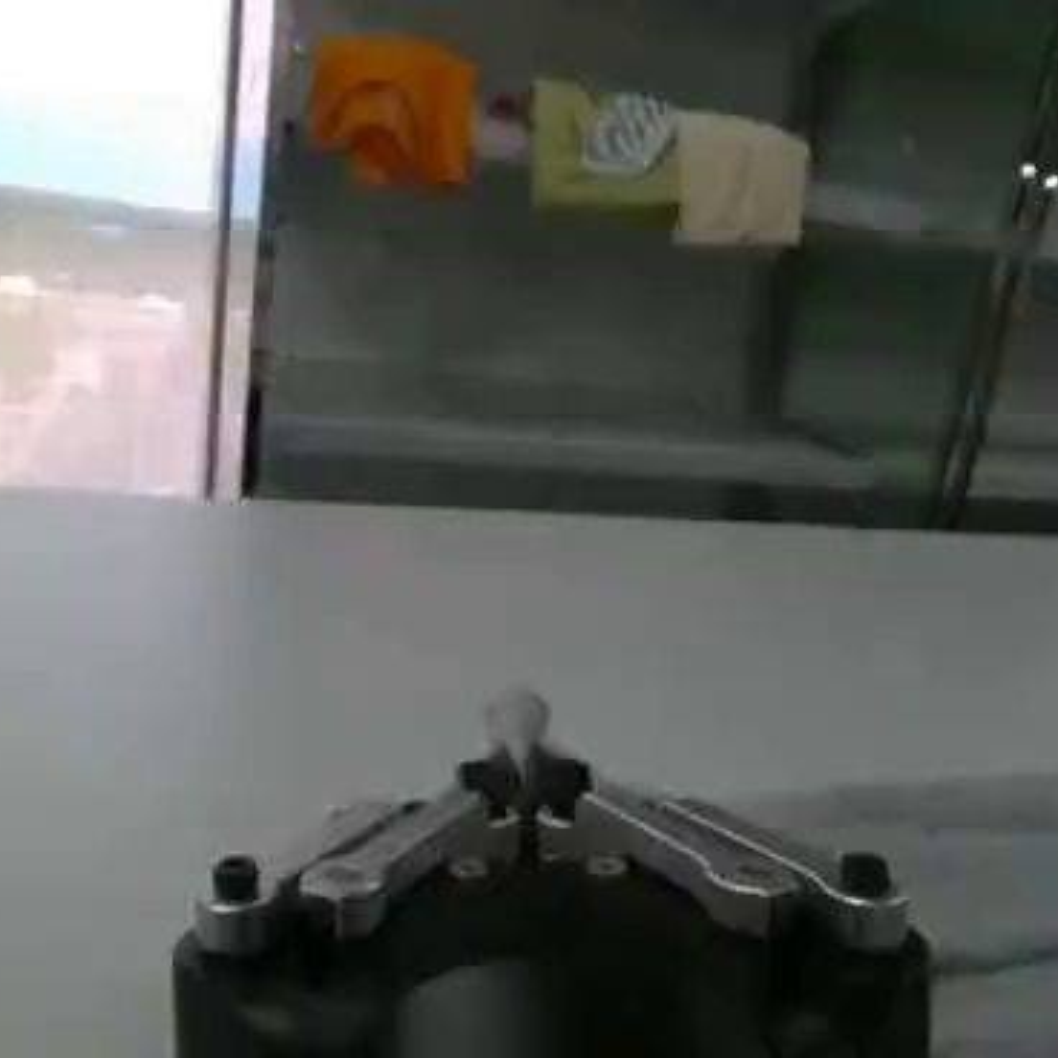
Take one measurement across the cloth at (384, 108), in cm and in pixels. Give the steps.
Real size ~ 17.9 cm
Opposite edges: (308, 104), (469, 114)
Size in the image = sqrt((469 - 308)**2 + (114 - 104)**2) = 161 px
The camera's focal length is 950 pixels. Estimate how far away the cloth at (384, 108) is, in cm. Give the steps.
Distance from the camera = focal length * real size / size in the image = 950 * 17.9 / 161 = 105.6 cm
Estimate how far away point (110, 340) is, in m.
1.570
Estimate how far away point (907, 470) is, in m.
1.365
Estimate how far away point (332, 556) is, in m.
0.507
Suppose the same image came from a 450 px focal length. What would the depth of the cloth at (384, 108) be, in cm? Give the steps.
Distance from the camera = focal length * real size / size in the image = 450 * 17.9 / 161 = 50.0 cm
